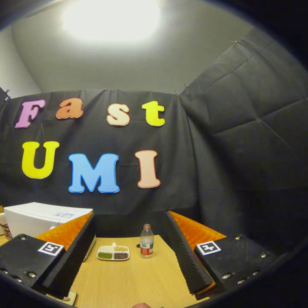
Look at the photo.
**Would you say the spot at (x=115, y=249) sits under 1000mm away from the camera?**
yes

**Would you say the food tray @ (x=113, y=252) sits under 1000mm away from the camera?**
yes

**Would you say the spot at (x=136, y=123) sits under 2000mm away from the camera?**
yes

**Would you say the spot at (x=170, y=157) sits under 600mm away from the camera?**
no

